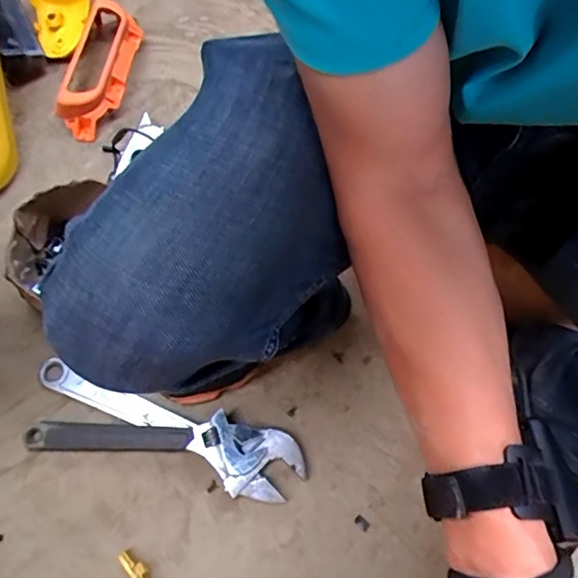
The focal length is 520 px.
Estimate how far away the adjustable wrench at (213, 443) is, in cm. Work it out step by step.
Opposite edges: (53, 422), (306, 479)
Actual size across the line of sight ≈ 31.7 cm
Size in the image = √((306 − 53)² + (479 − 422)²) = 259 px
Depth = focal length × actual size ÷ size in the image = 520 × 31.7 ÷ 259 = 63.6 cm
